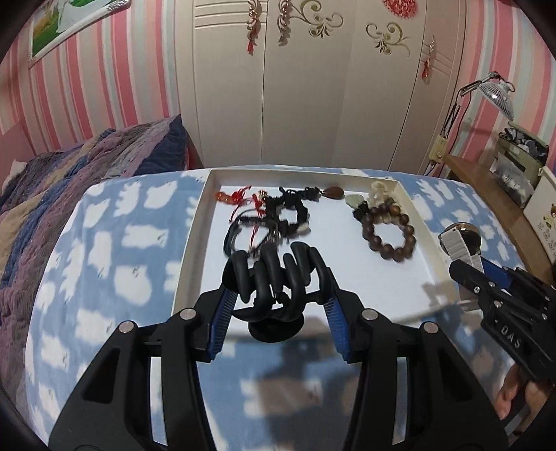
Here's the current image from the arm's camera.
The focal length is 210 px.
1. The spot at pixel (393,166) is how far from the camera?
121.8 cm.
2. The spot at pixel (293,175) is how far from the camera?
33.3 cm.
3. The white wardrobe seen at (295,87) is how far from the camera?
85.3 cm.
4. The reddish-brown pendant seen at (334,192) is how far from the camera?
33.8 cm.
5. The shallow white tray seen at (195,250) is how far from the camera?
23.7 cm.
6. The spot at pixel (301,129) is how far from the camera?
102.2 cm.
